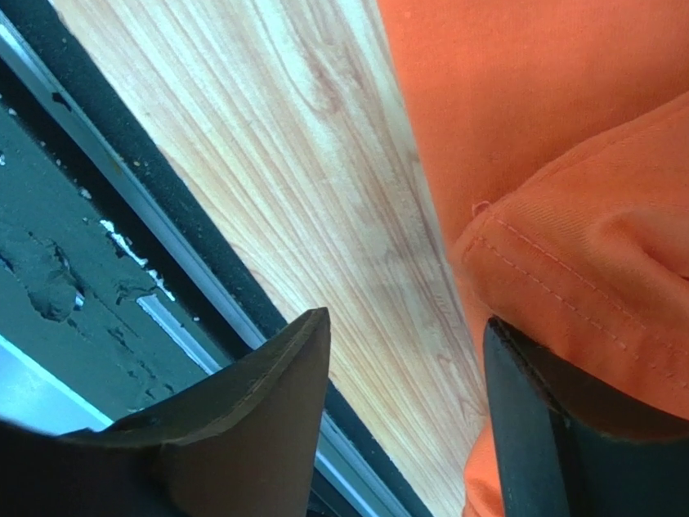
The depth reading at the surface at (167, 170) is one hundred ninety millimetres.
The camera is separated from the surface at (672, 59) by ninety-four millimetres.
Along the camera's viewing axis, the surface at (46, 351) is two hundred sixty-six millimetres out.
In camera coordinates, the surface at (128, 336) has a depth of two hundred thirty-eight millimetres.
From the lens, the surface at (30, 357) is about two hundred seventy-eight millimetres away.
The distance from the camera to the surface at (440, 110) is one hundred seventeen millimetres.
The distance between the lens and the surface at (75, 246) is two hundred one millimetres.
